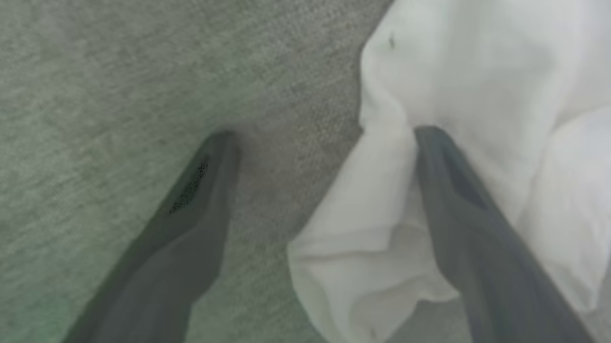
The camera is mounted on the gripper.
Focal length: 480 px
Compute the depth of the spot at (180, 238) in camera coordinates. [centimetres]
7.9 cm
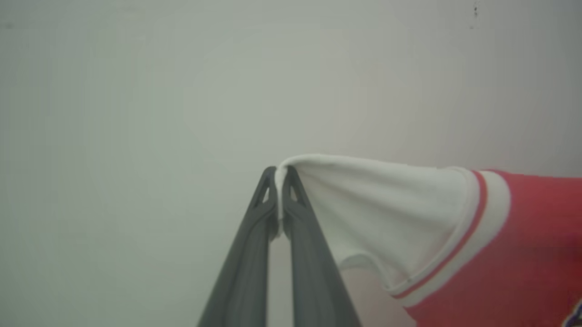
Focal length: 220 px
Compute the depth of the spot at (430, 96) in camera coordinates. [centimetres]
25.6 cm
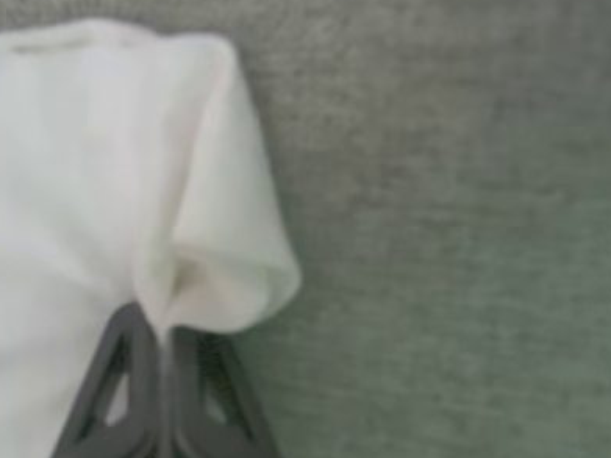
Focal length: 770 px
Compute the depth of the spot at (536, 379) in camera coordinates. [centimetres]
9.2 cm
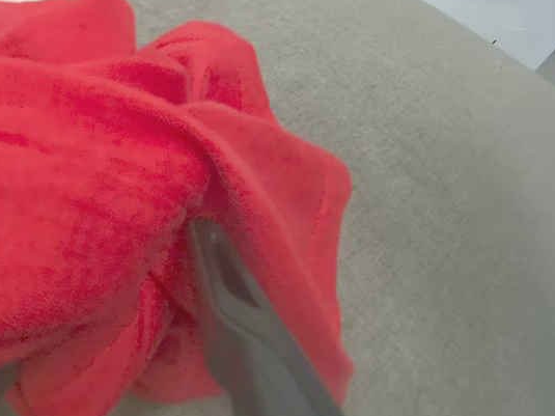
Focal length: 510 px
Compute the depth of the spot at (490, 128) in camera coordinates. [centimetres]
36.0 cm
